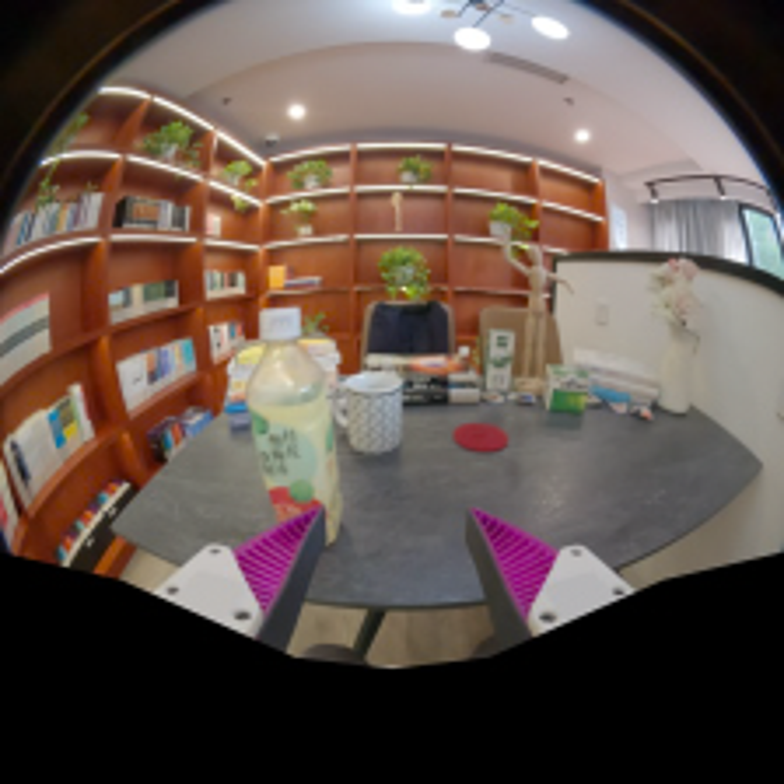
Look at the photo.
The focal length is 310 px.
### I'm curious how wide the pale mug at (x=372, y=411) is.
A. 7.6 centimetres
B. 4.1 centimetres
A

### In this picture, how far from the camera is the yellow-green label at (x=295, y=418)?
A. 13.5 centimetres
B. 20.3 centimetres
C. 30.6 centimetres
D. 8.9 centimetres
B

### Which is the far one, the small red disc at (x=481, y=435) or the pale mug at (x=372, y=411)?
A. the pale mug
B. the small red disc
B

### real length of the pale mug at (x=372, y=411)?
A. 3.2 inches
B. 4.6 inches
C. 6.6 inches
B

